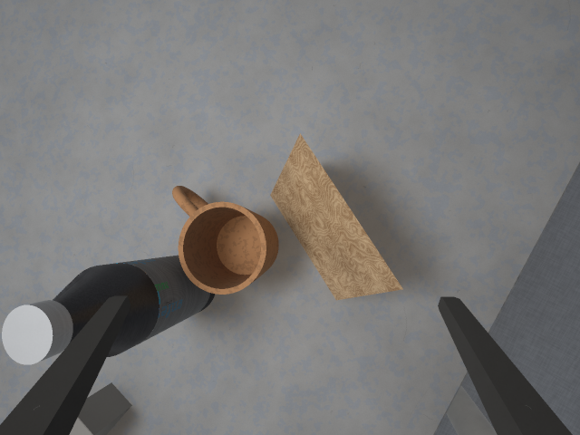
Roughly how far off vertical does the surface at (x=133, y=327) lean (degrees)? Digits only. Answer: 26
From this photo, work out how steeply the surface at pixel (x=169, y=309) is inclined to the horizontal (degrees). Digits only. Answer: 90
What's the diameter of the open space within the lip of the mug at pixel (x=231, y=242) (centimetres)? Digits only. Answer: 6
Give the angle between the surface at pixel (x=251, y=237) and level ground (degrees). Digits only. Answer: 0
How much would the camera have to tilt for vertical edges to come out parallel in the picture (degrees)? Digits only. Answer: 80
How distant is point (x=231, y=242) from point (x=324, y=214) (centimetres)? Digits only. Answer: 12
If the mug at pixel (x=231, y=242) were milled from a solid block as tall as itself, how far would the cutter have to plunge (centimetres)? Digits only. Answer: 6
